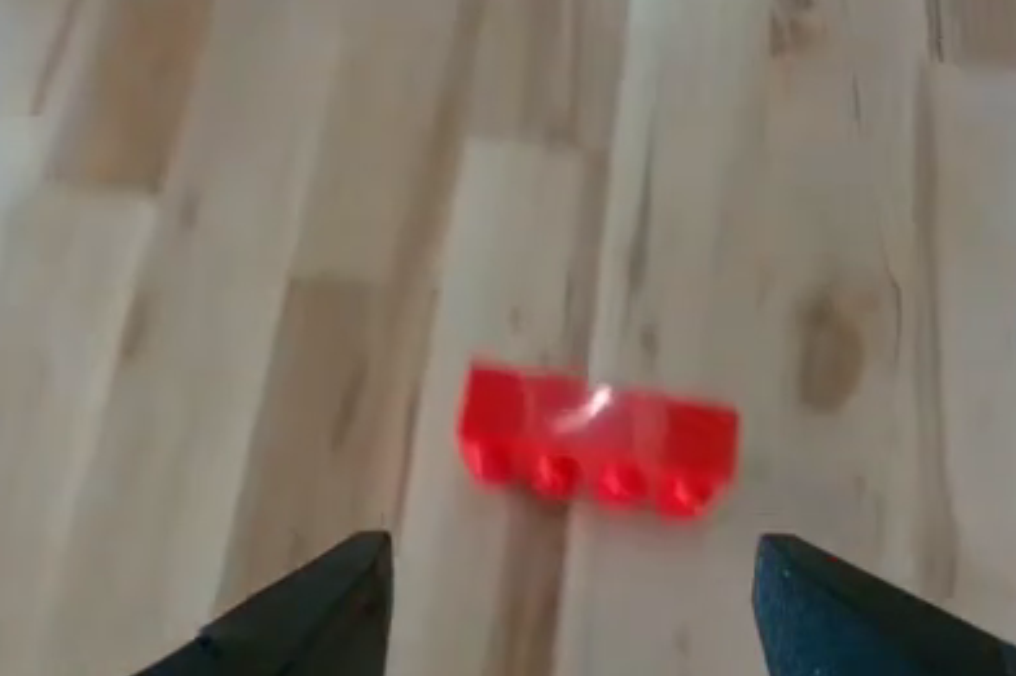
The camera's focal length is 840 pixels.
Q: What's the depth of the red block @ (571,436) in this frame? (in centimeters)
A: 19.1 centimeters
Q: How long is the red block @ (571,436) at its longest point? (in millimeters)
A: 63 millimeters
